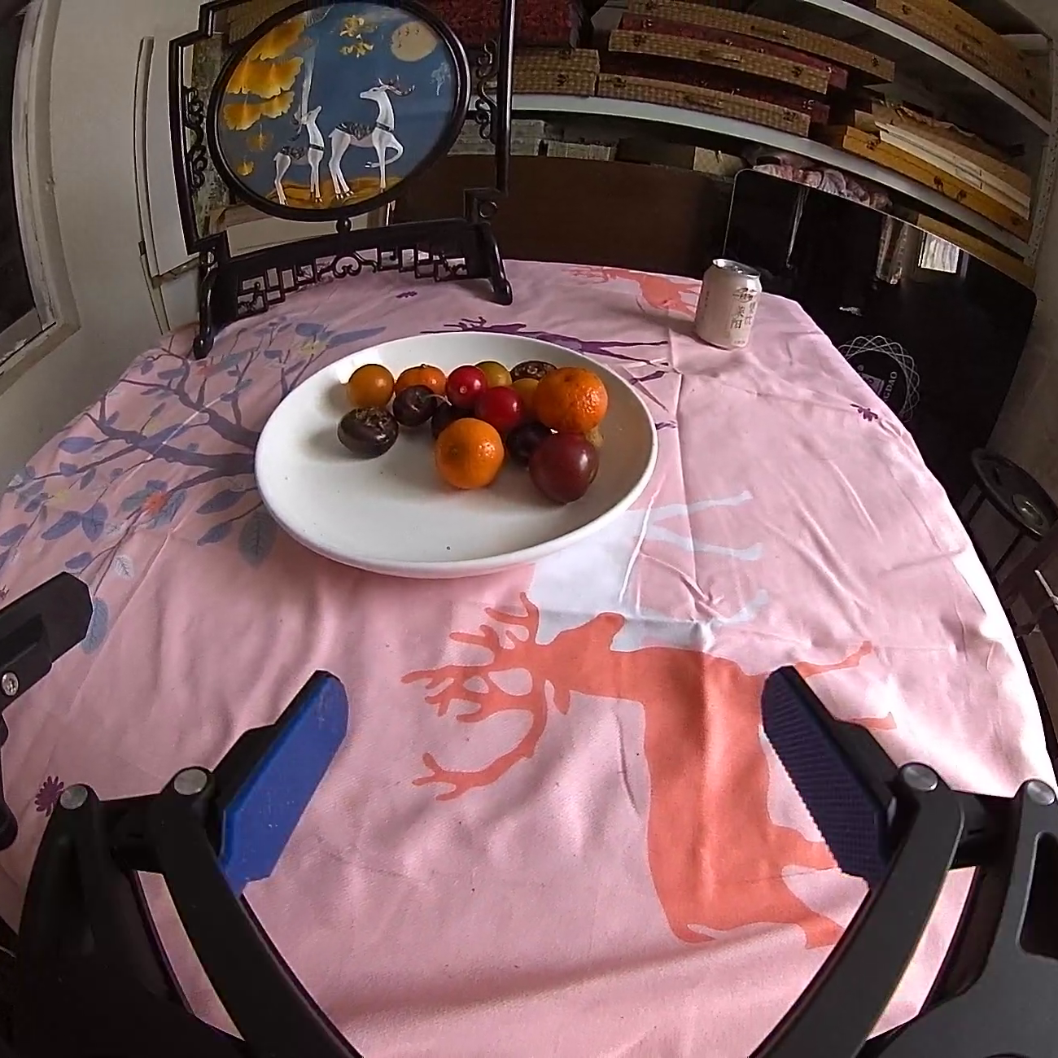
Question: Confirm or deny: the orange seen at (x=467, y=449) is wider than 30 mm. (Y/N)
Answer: Y

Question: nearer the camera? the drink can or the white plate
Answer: That would be the white plate.

